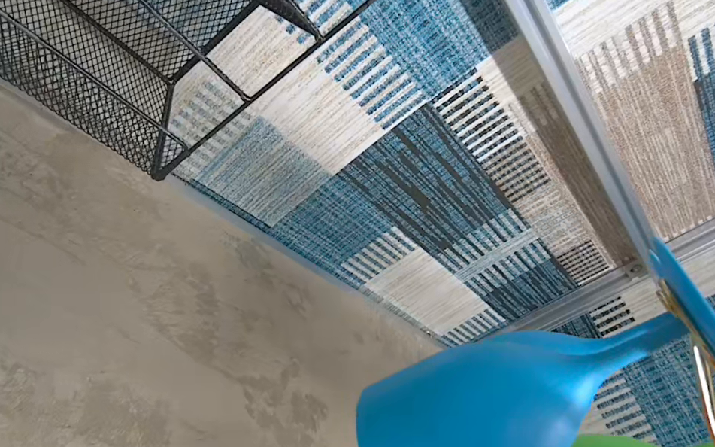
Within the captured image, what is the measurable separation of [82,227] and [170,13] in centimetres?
18.6

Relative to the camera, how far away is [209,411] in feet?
1.38

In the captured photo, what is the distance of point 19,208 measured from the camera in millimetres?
368

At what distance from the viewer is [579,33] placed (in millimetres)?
555

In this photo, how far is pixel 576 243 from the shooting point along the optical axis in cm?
86.8

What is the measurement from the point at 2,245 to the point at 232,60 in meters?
0.26

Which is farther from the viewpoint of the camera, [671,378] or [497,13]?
[671,378]

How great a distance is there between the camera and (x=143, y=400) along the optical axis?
37.4 cm

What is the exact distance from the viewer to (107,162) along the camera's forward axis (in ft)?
1.53

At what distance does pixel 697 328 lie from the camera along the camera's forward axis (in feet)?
0.71

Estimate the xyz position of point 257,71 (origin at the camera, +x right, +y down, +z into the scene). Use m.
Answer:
(-0.105, -0.147, 0.515)

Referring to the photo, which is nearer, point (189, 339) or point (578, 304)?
point (189, 339)

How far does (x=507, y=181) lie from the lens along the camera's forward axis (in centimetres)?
71.8

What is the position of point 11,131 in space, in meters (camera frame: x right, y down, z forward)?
(-0.281, -0.070, 0.396)

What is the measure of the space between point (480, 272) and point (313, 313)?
0.35 meters

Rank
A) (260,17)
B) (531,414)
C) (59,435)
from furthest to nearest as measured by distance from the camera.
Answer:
(260,17) > (59,435) > (531,414)

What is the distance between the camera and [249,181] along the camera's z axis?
0.61 meters

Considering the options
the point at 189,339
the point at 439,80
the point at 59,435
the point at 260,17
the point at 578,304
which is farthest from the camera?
the point at 578,304

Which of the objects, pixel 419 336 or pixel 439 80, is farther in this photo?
pixel 419 336

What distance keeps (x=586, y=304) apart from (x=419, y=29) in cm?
66.0

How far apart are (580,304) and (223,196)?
702 mm

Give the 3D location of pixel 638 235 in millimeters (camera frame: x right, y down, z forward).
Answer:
(411, 17, 764)

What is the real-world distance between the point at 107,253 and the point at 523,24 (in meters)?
0.41
